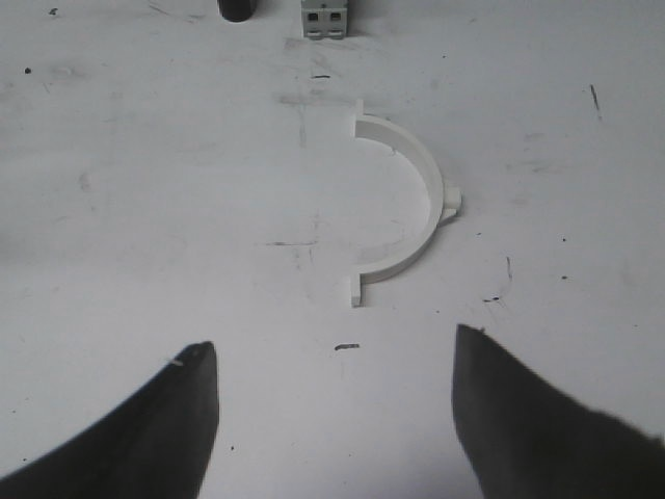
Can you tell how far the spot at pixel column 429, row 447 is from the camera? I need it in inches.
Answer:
11.5 inches.
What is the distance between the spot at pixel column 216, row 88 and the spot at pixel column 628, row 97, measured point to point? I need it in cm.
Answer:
31.7 centimetres.
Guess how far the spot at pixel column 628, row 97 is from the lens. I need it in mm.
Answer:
395 millimetres.
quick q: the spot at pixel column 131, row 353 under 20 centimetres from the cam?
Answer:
Nope.
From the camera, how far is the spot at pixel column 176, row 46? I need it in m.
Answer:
0.423 metres.
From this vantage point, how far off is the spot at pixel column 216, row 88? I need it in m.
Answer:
0.404 metres.
